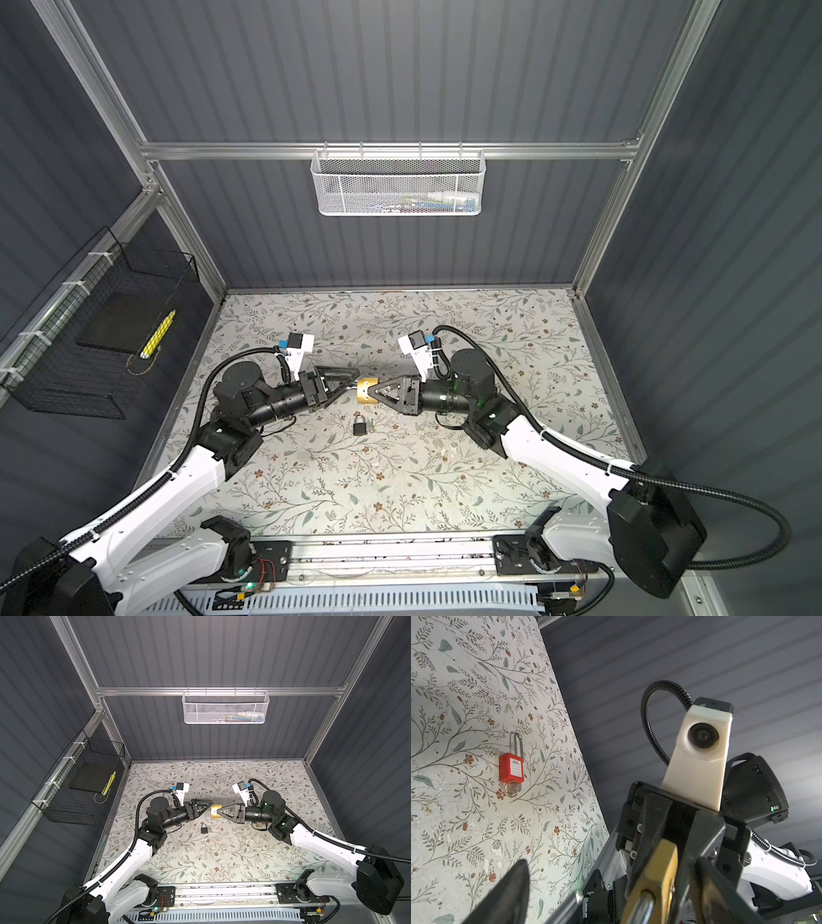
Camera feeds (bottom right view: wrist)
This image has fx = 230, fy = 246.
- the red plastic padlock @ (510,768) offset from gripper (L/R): 16.9 cm left
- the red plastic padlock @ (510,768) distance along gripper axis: 28.4 cm
